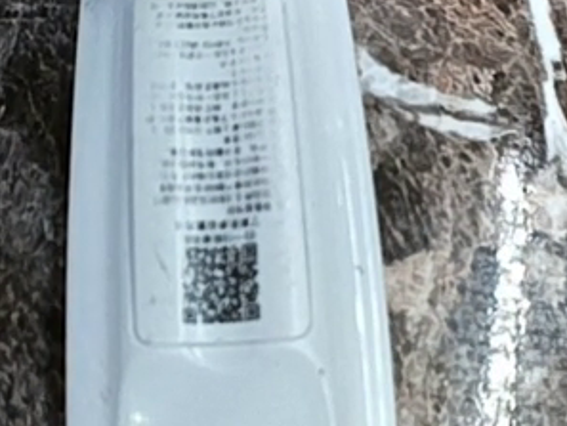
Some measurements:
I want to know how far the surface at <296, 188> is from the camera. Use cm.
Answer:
9.3 centimetres
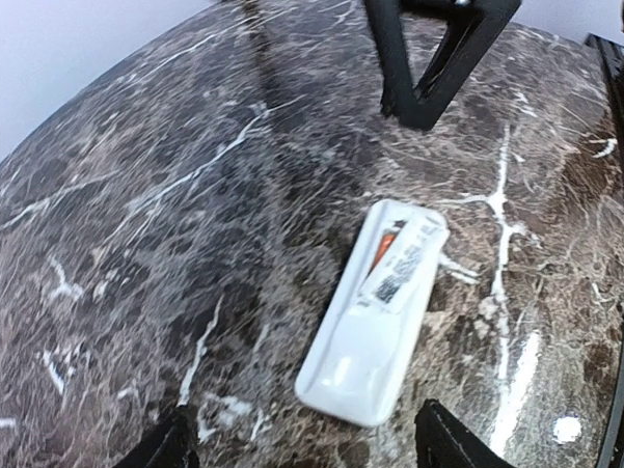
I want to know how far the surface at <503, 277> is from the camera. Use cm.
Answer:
19.5 centimetres
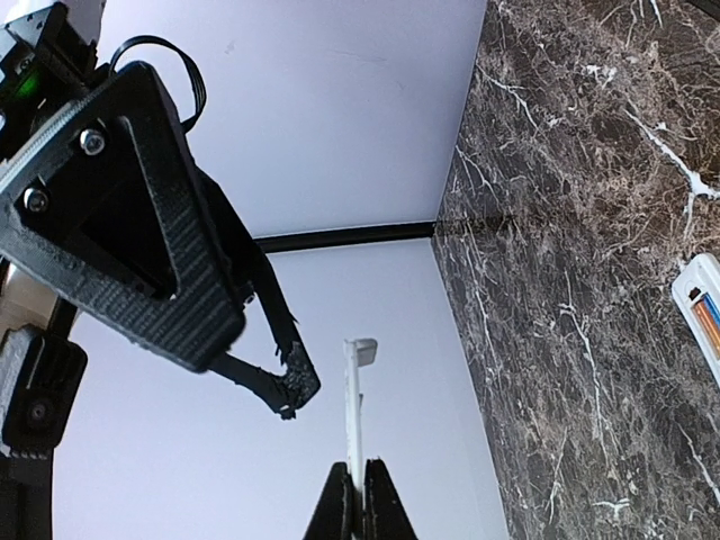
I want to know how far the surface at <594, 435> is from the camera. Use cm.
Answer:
34.6 centimetres
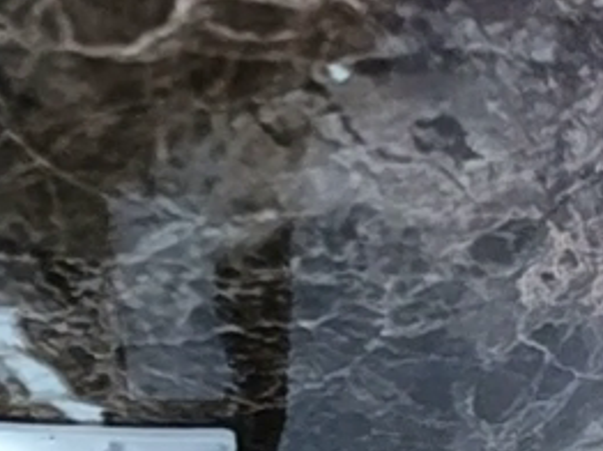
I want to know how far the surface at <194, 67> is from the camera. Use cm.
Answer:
5.9 centimetres
